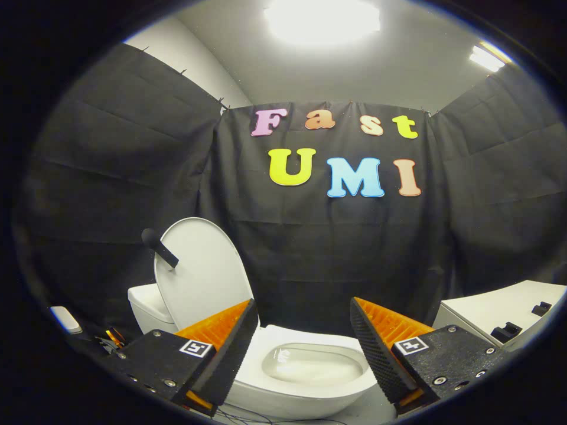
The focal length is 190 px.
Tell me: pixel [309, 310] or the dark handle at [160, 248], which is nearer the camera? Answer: The dark handle at [160, 248] is closer.
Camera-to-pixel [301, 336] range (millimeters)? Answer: Depth: 518 mm.
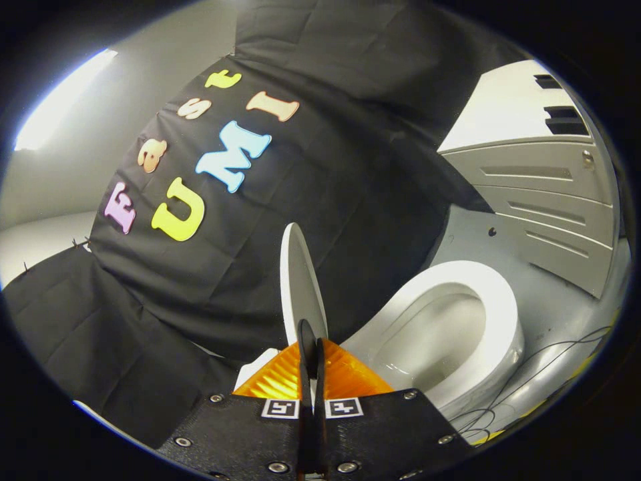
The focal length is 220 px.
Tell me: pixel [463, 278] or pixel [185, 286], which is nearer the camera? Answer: Pixel [463, 278] is closer.
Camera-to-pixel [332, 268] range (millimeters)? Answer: Depth: 1081 mm.
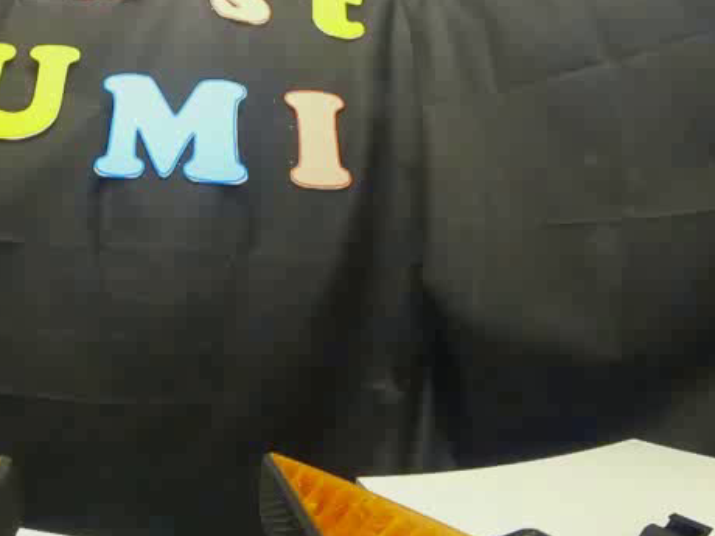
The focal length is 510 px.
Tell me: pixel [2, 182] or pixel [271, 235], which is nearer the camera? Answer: Pixel [2, 182] is closer.
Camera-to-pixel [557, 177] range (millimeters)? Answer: Depth: 1123 mm.
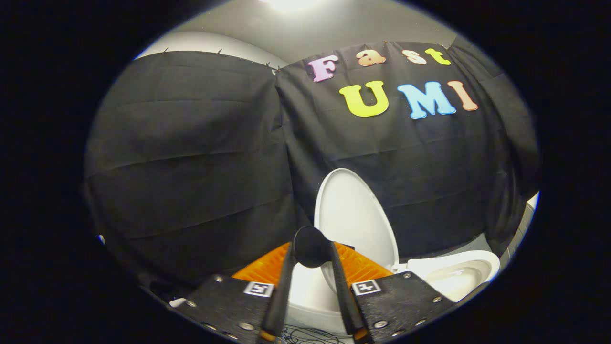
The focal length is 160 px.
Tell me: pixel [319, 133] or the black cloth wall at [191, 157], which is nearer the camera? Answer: The black cloth wall at [191, 157] is closer.
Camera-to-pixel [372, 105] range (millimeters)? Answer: Depth: 865 mm.
